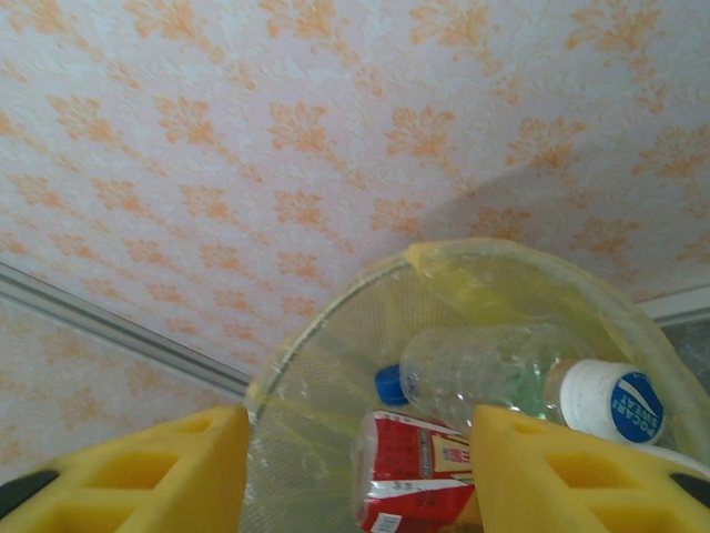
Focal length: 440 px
- horizontal and vertical end effector correction for the red-labelled bottle at [416, 466]: Right by 3 cm, then down by 12 cm
- fingertip advance needed to reach the red-labelled bottle at [416, 466]: 9 cm
- the blue cap at [391, 385] ahead of fingertips along the gripper's pointing direction: 17 cm
- sideways alignment to the blue cap at [391, 385]: Right by 2 cm
